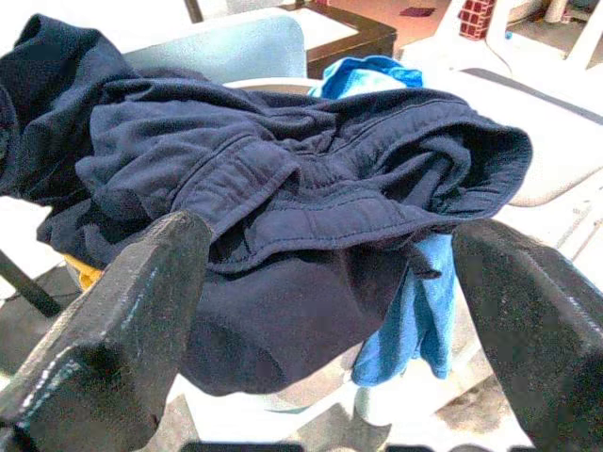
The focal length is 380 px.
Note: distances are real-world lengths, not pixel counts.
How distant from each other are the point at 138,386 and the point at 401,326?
299mm

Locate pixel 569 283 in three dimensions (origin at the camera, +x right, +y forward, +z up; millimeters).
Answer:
(48, 68, -11)

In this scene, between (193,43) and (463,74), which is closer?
(193,43)

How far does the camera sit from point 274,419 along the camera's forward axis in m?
0.468

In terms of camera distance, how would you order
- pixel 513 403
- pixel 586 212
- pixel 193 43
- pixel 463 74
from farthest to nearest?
pixel 463 74 > pixel 586 212 > pixel 193 43 > pixel 513 403

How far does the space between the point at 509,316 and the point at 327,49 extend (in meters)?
0.871

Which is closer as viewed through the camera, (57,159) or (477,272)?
(477,272)

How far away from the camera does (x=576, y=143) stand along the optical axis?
59.7 cm

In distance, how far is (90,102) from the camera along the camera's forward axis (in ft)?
0.848

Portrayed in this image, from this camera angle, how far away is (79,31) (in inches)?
10.25

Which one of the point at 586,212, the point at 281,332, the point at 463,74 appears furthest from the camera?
the point at 463,74

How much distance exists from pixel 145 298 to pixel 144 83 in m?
0.242

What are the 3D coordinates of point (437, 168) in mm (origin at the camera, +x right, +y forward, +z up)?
(94, 263, 38)

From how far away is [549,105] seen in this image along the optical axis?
2.241 ft

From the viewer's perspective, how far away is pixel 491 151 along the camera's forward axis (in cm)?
27.2

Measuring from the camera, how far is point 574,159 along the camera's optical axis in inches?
22.30

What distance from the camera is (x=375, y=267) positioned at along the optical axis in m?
0.231

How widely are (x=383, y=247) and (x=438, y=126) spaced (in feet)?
0.340

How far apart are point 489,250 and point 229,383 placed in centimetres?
17.1

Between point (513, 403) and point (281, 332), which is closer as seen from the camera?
point (513, 403)

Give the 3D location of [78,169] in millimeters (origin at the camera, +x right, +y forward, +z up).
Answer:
(-133, 227, 31)

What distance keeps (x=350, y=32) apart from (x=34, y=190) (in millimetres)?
831

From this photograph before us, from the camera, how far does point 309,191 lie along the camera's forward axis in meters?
0.240
